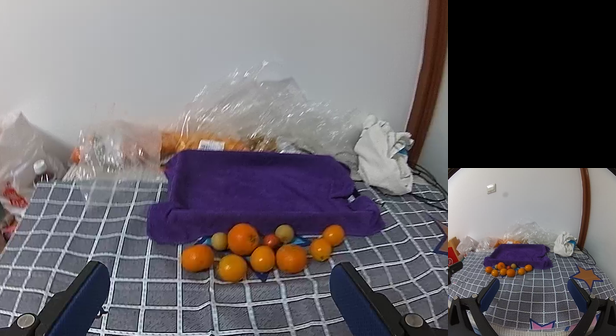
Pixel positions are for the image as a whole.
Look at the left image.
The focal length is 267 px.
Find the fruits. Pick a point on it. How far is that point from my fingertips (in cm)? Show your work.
Where the fingertips would meet: pixel (220, 256), depth: about 13.1 cm
Fruits: pixel (259, 248), depth: about 33.6 cm
Forward = object depth - fingertip depth = 33.6 - 13.1 = 20.5 cm
Right of the fingertips: about 5.0 cm
Down from the fingertips: about 4.4 cm
Straight-line distance = sqrt(forward^2 + right^2 + down^2) = sqrt(20.5^2 + 5.0^2 + 4.4^2) = 21.6 cm
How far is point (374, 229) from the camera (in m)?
0.39
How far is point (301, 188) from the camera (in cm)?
49.7
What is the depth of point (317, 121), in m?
0.62
